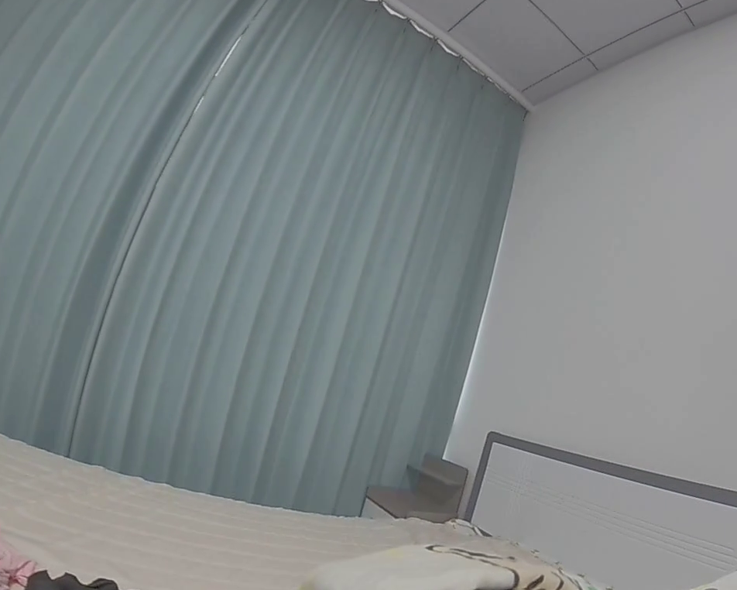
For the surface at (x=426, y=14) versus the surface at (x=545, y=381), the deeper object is the surface at (x=426, y=14).
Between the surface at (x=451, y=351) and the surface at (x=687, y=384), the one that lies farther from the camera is the surface at (x=451, y=351).
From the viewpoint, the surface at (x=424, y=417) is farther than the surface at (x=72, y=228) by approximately 0.6 m.
